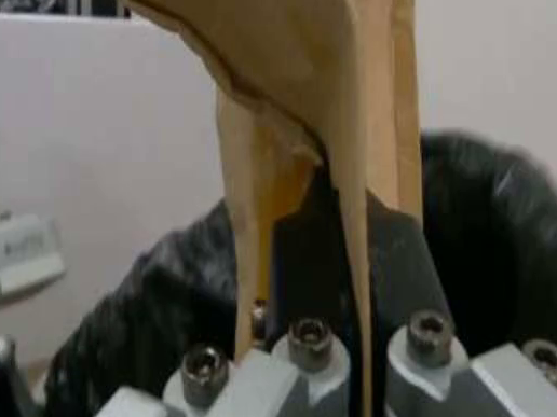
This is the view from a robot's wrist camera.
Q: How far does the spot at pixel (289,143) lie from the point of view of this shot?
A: 14.5 cm.
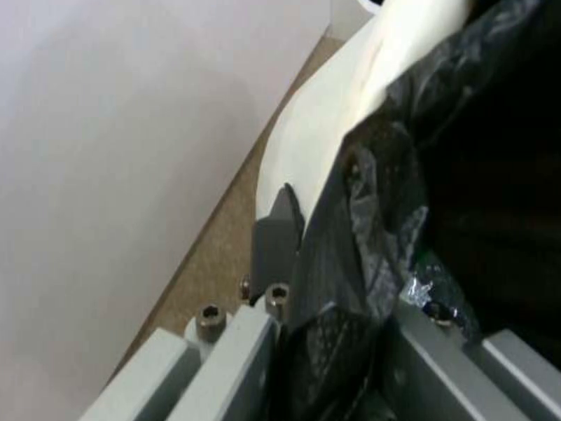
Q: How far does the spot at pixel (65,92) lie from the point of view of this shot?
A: 24.0 cm.
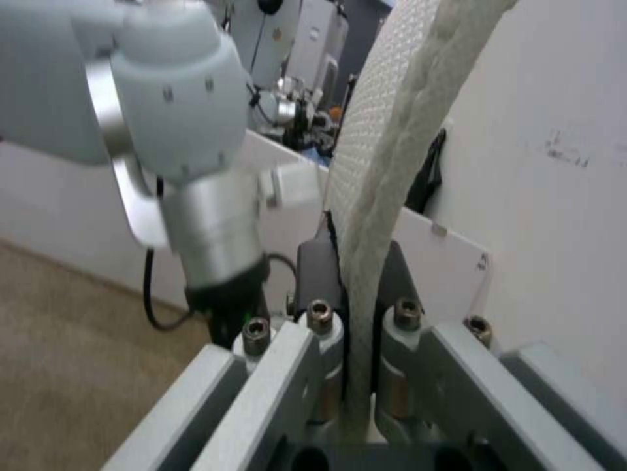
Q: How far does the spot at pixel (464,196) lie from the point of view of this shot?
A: 109.6 cm.
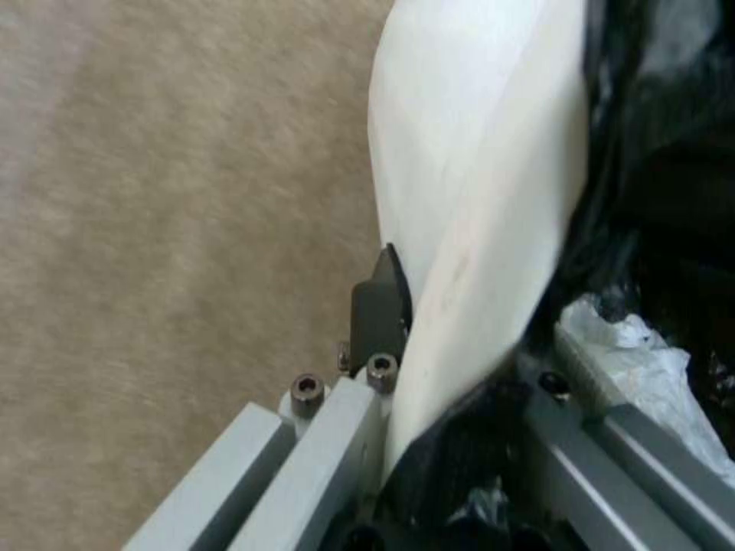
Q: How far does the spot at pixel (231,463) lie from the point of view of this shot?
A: 7.8 cm.
